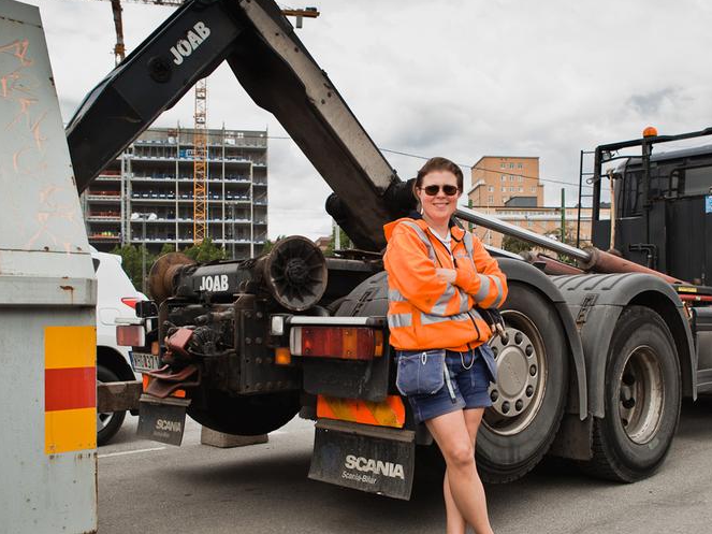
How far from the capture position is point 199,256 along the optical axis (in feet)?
170

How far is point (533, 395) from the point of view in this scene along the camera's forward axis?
15.6 ft

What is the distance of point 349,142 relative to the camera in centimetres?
521

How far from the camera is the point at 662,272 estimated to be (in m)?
8.65

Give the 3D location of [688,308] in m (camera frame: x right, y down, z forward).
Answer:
(2.59, 0.33, 6.27)

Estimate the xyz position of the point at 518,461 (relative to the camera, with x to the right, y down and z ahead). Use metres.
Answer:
(0.91, 1.09, 4.58)

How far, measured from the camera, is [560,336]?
16.1 feet

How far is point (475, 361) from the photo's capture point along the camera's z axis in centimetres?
374

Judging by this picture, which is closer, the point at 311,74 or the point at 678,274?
the point at 311,74

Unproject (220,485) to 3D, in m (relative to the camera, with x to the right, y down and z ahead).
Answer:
(-0.94, 1.52, 5.78)

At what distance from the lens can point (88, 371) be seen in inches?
111

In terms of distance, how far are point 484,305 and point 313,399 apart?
55.6 inches

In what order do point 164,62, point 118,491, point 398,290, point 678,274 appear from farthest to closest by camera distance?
point 678,274 → point 118,491 → point 164,62 → point 398,290

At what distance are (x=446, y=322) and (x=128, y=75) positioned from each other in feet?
7.04

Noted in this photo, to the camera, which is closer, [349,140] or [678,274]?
[349,140]

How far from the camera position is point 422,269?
138 inches

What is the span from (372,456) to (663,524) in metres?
1.76

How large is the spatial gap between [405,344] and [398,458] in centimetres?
72

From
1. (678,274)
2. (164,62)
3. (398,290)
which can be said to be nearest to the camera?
(398,290)

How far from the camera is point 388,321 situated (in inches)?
154

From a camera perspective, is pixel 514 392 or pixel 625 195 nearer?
pixel 514 392

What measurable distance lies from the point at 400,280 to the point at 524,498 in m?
2.31

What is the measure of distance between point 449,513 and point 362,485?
58 cm
